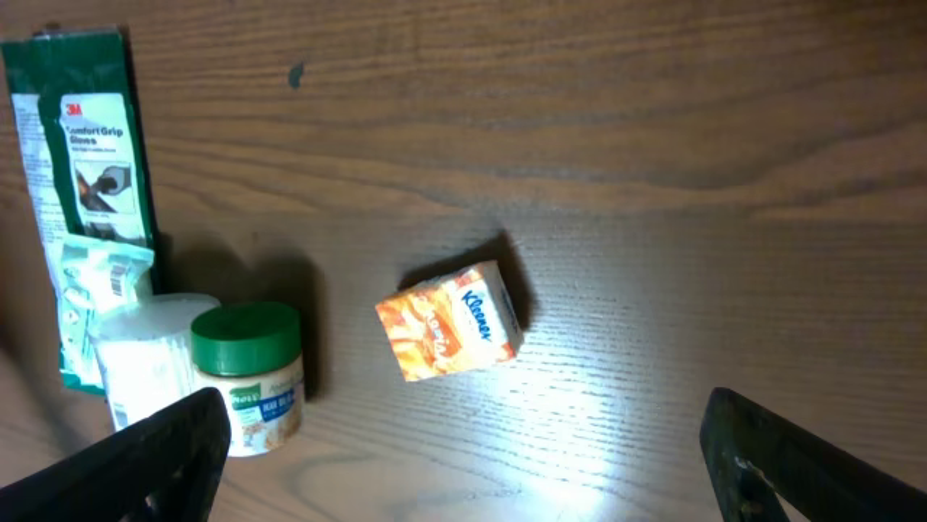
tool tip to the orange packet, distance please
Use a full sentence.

Measured at the fingertips, my distance to the orange packet is 6.3 inches.

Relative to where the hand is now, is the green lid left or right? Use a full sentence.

For alignment with the green lid, the direction of travel is left.

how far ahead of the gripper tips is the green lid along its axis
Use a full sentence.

The approach depth from the fingertips to the green lid is about 6.5 inches.

